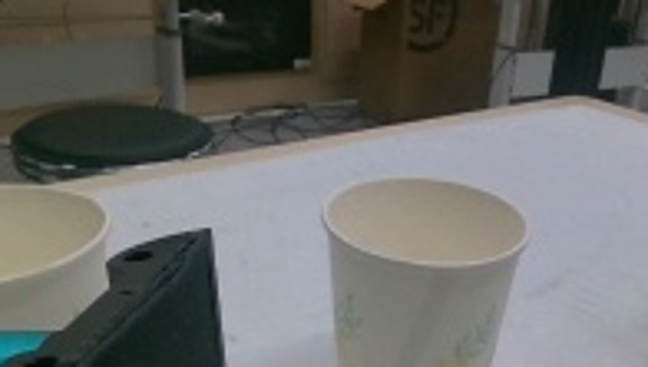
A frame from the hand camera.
depth difference (the spot at pixel (282,117) farther than the spot at pixel (8,81))	83.8 cm
the spot at pixel (481,21) depth from viewpoint	270.7 cm
the spot at pixel (117,365) range from camera	7.2 cm
the spot at pixel (405,358) or the spot at pixel (643,335) in front	the spot at pixel (405,358)
the spot at pixel (414,345) range from camera	22.5 cm
